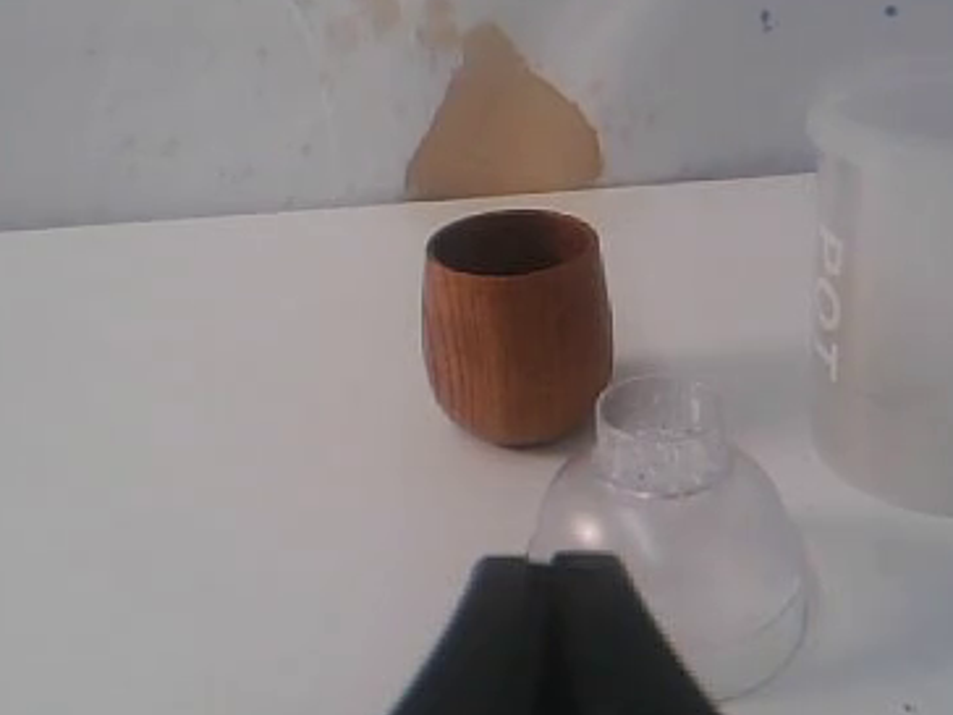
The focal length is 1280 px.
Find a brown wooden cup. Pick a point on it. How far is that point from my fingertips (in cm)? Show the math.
Where the fingertips would meet: at (542, 626), depth ≈ 12.0 cm
Brown wooden cup: at (532, 333), depth ≈ 47.2 cm
Ahead = object depth − fingertip depth = 47.2 − 12.0 = 35.2 cm
Right of the fingertips ≈ 0.1 cm
Down from the fingertips ≈ -1.3 cm
Straight-line distance = √(ahead² + right² + down²) = √(35.2² + 0.1² + (-1.3)²) = 35.2 cm
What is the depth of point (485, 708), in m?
0.09
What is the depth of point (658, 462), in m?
0.35
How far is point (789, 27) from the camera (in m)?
0.69
